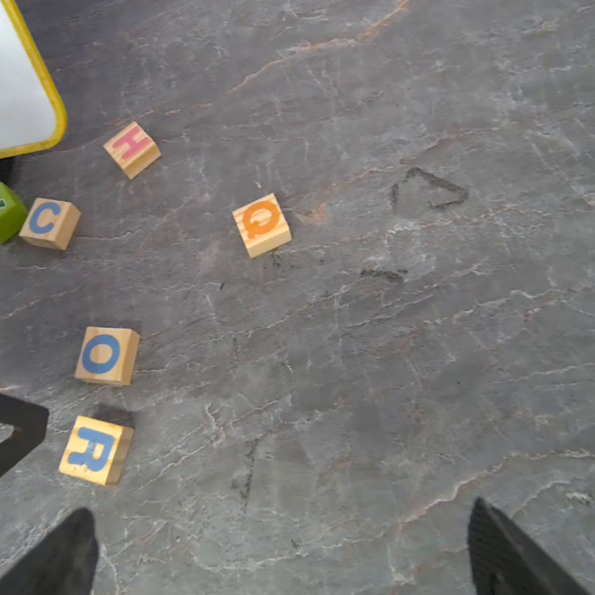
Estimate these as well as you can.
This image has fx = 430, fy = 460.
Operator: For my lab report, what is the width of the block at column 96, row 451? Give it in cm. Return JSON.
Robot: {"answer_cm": 3.3}
